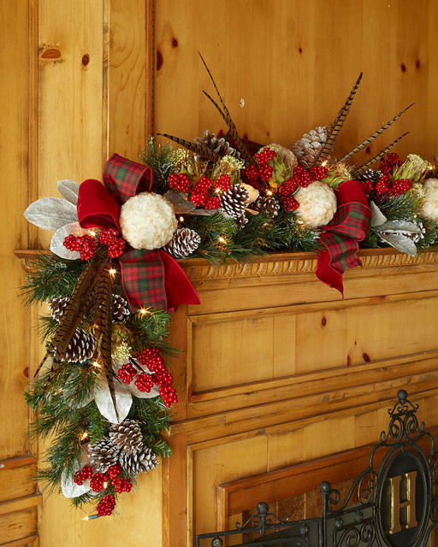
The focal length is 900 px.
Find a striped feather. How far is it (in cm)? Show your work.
Pixel: (107, 333)
Endpoints: (107, 268), (117, 419)
Apparent size = √((117 - 107)² + (419 - 268)²) = 151 px
True size ≈ 25.4 cm
Distance = focal length × true size / apparent size = 900 × 25.4 / 151 = 151.4 cm
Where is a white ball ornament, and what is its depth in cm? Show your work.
Pixel: (147, 221)
Endpoints: (133, 197), (162, 244)
Apparent size = √((162 - 133)² + (244 - 197)²) = 55 px
True size ≈ 9.8 cm
Distance = focal length × true size / apparent size = 900 × 9.8 / 55 = 160.4 cm
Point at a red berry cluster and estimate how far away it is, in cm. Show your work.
Pixel: (158, 374)
Endpoints: (145, 349), (173, 402)
Apparent size = √((173 - 145)² + (402 - 349)²) = 60 px
True size ≈ 10.4 cm
Distance = focal length × true size / apparent size = 900 × 10.4 / 60 = 156.0 cm
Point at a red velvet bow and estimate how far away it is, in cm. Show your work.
Pixel: (134, 263)
Endpoints: (105, 164), (170, 309)
Apparent size = √((170 - 105)² + (309 - 164)²) = 159 px
True size ≈ 27.8 cm
Distance = focal length × true size / apparent size = 900 × 27.8 / 159 = 157.4 cm
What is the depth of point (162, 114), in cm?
173.4
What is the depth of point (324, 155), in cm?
183.1
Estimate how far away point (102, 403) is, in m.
1.561
